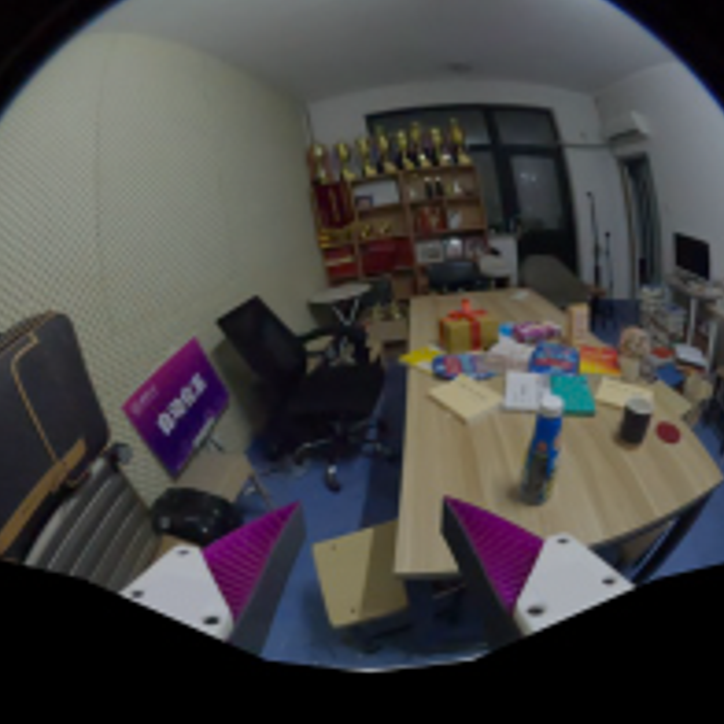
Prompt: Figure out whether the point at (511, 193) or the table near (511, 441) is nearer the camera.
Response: table near (511, 441)

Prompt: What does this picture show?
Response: It shows a cluttered wooden table in a room with office chairs and a shelf of trophies, seen from above a gripper.

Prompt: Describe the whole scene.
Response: This is a wide, fisheye view of an office-like room with a wooden table covered in papers, packages and other small items. A black office chair stands beside the table, and shelves topped with gold trophies are at the back. Two gripper fingers with purple ridged inner faces reach in from the bottom.

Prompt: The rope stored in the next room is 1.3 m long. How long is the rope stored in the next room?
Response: 1.3 m

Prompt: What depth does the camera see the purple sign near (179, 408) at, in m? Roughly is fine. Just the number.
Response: 1.4

